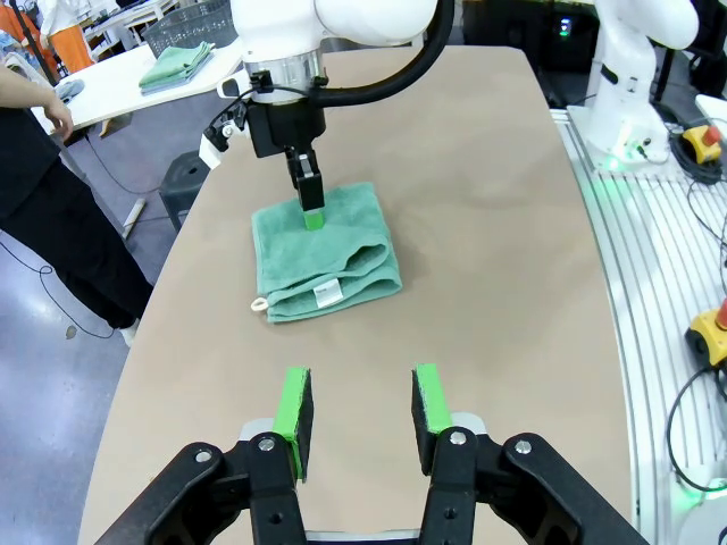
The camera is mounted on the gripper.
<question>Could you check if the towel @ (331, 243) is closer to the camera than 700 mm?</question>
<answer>Yep</answer>
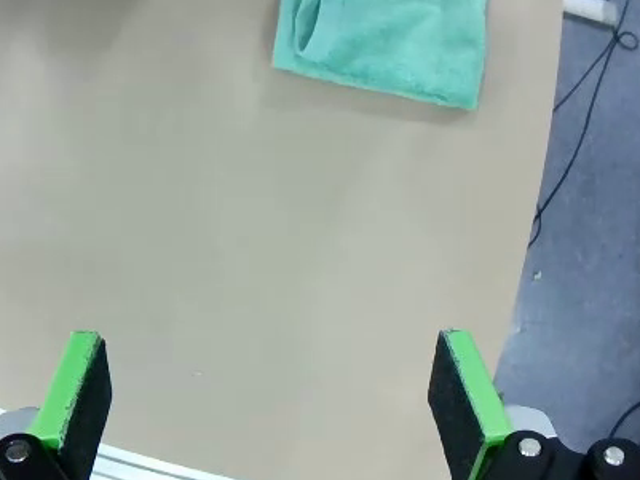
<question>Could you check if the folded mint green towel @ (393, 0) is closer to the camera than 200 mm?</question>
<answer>Nope</answer>
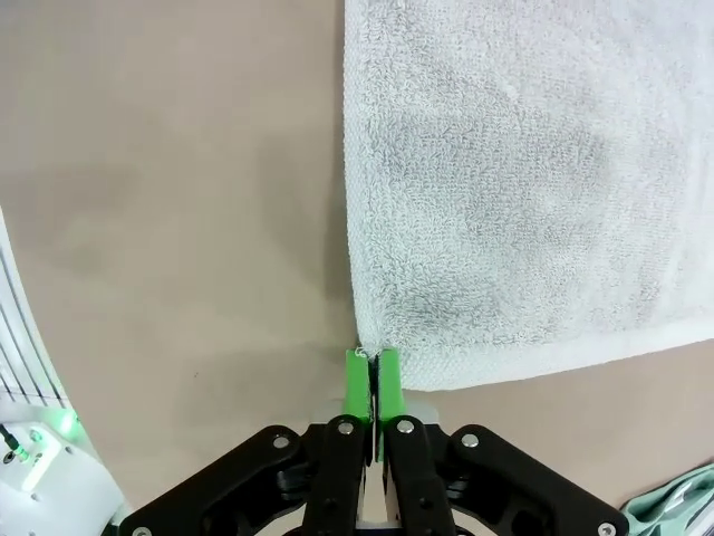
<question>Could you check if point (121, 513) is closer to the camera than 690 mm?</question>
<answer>Yep</answer>
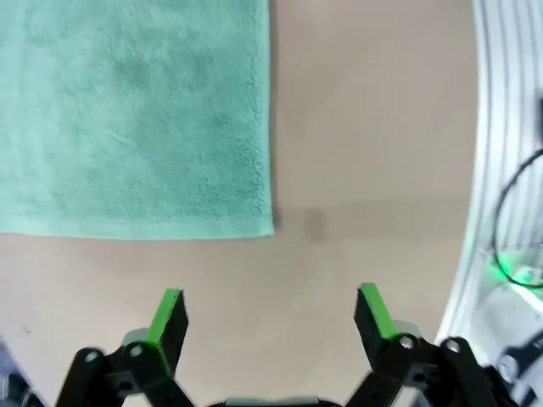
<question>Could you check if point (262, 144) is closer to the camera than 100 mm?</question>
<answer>Nope</answer>
